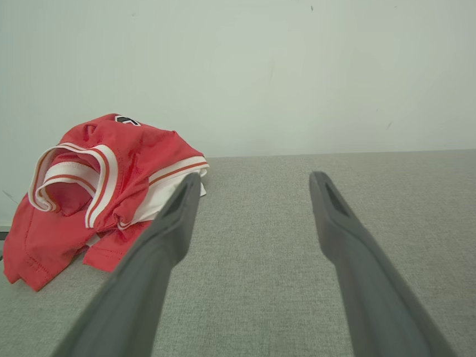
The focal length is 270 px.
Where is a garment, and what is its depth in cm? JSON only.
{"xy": [109, 174], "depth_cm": 28.4}
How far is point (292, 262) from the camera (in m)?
0.27
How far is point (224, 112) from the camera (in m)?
0.65
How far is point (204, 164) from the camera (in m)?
0.39
